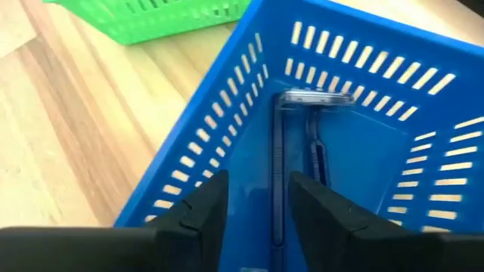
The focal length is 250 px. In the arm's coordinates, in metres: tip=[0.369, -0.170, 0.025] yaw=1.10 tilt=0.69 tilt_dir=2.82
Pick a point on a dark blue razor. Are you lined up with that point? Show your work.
Dark blue razor: at (315, 142)
Where the gripper would land if it went straight down: (266, 187)
Offset right in the image ≈ 0.028 m
Offset up in the image ≈ 0.023 m
Image right, in the arm's axes = (cos(yaw), sin(yaw)) = (cos(1.10), sin(1.10)) = (0.454, 0.891)
Image up, in the arm's axes = (-sin(yaw), cos(yaw)) = (-0.891, 0.454)
Move = offset right · image right + offset up · image up = 0.028 · (0.454, 0.891) + 0.023 · (-0.891, 0.454) = (-0.008, 0.035) m
Goal = tip + move = (0.369, -0.170) + (-0.008, 0.035) = (0.361, -0.135) m
Distance to move = √((-0.008)² + 0.035²) = 0.036 m
Lined up (within 0.02 m)? 0.036 ≥ 0.02, so no
